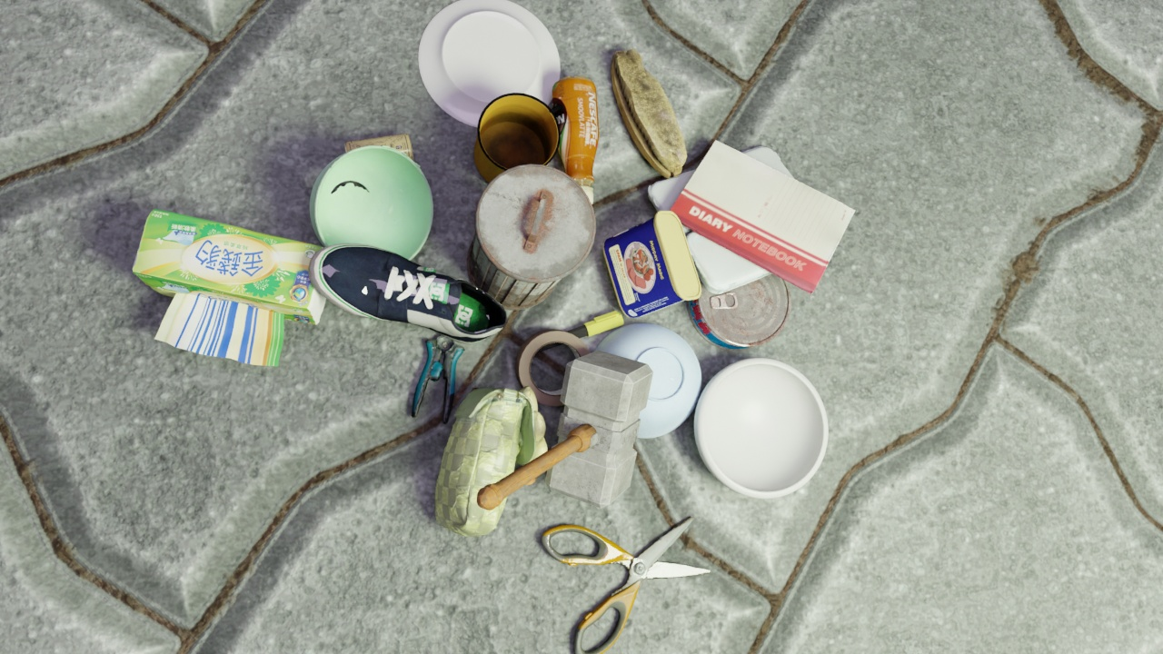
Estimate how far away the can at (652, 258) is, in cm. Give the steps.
Edges: (660, 211), (689, 300)
Physical size ≈ 12.0 cm
Size in the image = √((689 − 660)² + (300 − 211)²) = 94 px
Focal length ≈ 830 px
Distance = focal length × physical size ÷ size in the image = 830 × 12.0 ÷ 94 = 106.0 cm
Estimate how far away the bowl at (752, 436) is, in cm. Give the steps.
Edges: (760, 358), (760, 498)
Physical size ≈ 18.0 cm
Size in the image = 498 − 358 = 140 px
Distance = focal length × physical size ÷ size in the image = 830 × 18.0 ÷ 140 = 106.7 cm
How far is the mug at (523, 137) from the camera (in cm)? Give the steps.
Edges: (483, 179), (561, 108)
Physical size ≈ 13.3 cm
Size in the image = √((561 − 483)² + (179 − 108)²) = 105 px
Distance = focal length × physical size ÷ size in the image = 830 × 13.3 ÷ 105 = 105.1 cm
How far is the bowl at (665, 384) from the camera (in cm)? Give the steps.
Edges: (626, 324), (678, 427)
Physical size ≈ 14.5 cm
Size in the image = √((678 − 626)² + (427 − 324)²) = 115 px
Distance = focal length × physical size ÷ size in the image = 830 × 14.5 ÷ 115 = 104.7 cm
